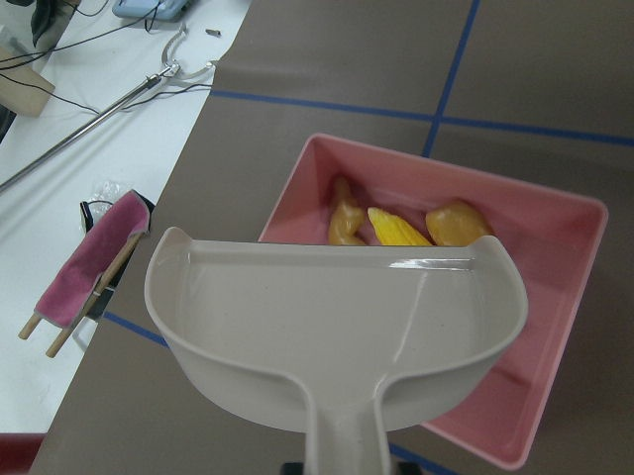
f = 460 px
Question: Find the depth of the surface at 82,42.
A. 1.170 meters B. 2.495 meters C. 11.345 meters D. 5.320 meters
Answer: A

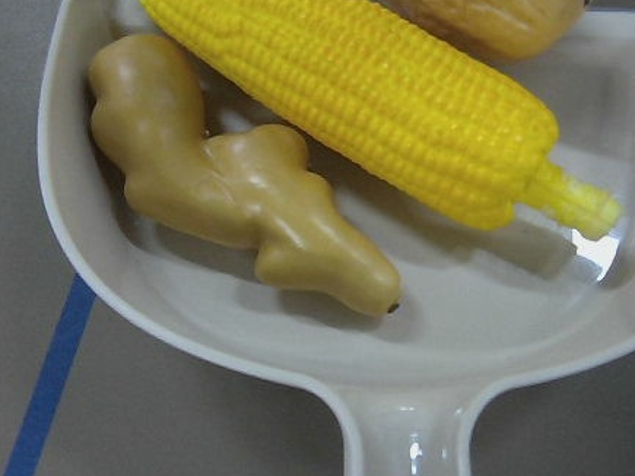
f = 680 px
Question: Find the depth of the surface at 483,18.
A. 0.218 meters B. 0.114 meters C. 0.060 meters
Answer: A

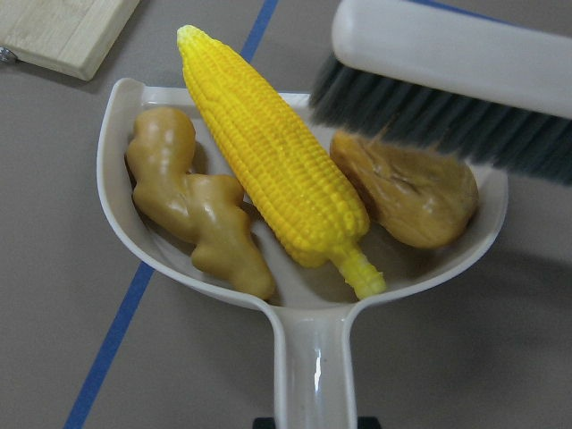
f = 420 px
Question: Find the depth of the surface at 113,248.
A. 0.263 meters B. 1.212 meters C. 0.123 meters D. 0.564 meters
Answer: A

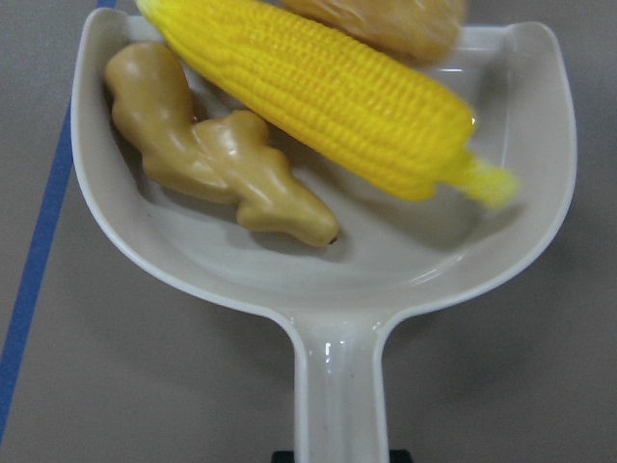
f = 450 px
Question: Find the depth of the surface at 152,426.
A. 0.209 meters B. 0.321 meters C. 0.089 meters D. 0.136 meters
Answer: A

